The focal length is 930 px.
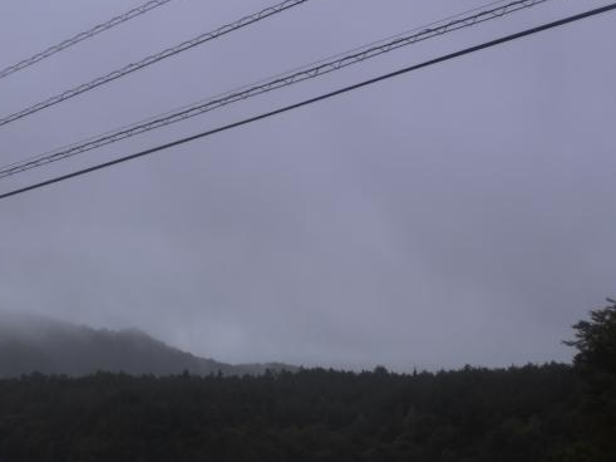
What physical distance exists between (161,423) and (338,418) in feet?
30.1

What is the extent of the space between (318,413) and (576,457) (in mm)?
20602

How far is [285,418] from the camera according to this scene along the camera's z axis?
48.6 m

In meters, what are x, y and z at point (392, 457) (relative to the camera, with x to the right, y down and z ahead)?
(3.98, 10.75, 44.40)

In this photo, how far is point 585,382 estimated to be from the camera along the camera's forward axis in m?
32.2

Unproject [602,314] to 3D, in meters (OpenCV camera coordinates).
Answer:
(9.66, 2.73, 30.94)

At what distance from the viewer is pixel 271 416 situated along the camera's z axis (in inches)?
1908

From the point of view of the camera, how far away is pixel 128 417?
47192 millimetres

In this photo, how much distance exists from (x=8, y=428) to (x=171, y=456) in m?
8.51

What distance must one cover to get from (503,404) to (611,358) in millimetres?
16161

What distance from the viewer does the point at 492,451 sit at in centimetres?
4364

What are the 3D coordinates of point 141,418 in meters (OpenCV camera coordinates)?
(-8.53, 9.58, 47.28)

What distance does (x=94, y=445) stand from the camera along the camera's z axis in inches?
1860

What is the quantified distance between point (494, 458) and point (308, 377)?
1630 centimetres

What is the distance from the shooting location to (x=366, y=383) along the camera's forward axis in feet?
174

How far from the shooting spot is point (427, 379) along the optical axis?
168ft

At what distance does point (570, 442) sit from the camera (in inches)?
1502

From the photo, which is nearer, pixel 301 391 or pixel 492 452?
pixel 492 452

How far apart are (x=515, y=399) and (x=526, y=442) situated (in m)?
2.98
